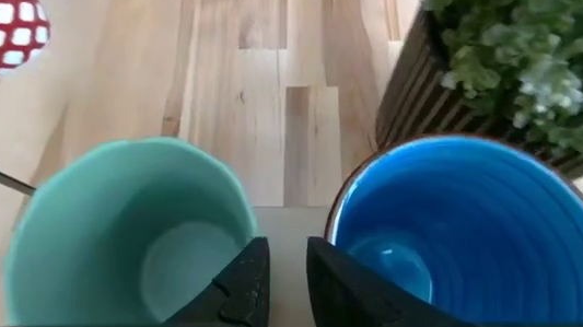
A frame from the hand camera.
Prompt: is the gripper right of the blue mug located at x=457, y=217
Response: Nope.

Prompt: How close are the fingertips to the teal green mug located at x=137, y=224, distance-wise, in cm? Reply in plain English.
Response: roughly 9.3 cm

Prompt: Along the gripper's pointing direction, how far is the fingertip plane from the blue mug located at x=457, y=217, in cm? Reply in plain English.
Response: 3.6 cm from the fingertips.

